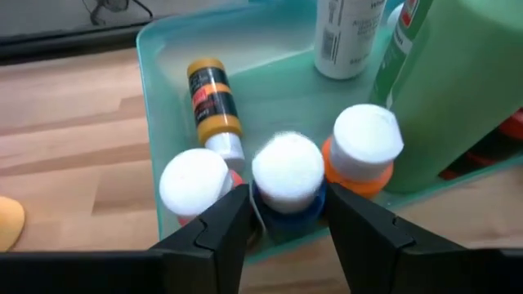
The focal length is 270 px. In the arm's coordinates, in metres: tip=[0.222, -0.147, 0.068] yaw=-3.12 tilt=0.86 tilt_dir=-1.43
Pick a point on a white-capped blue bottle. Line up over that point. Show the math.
White-capped blue bottle: pixel (285, 176)
Going straight down, the gripper lands at: (292, 191)
Offset right in the image ≈ -0.001 m
Offset up in the image ≈ 0.000 m
Image right, in the arm's axes = (cos(yaw), sin(yaw)) = (cos(-3.12), sin(-3.12)) = (-1.000, -0.022)
Image up, in the arm's axes = (-sin(yaw), cos(yaw)) = (0.022, -1.000)
Move = offset right × image right + offset up × image up = -0.001 × (-1.000, -0.022) + 0.000 × (0.022, -1.000) = (0.001, 0.000) m
New position = tip + move = (0.222, -0.147) + (0.001, 0.000) = (0.223, -0.147) m
Distance to move = √(0.001² + 0.000²) = 0.001 m
Lined up to begin with (within 0.02 m)? 0.001 < 0.02, so yes
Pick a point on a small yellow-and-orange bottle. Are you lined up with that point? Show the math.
Small yellow-and-orange bottle: pixel (212, 103)
Going straight down, the gripper lands at: (292, 191)
Offset right in the image ≈ -0.059 m
Offset up in the image ≈ 0.088 m
Image right, in the arm's axes = (cos(yaw), sin(yaw)) = (cos(-3.12), sin(-3.12)) = (-1.000, -0.022)
Image up, in the arm's axes = (-sin(yaw), cos(yaw)) = (0.022, -1.000)
Move = offset right × image right + offset up × image up = -0.059 × (-1.000, -0.022) + 0.088 × (0.022, -1.000) = (0.061, -0.087) m
New position = tip + move = (0.222, -0.147) + (0.061, -0.087) = (0.283, -0.234) m
Distance to move = √(0.061² + (-0.087)²) = 0.106 m
Lined up (within 0.02 m)? 0.106 ≥ 0.02, so no
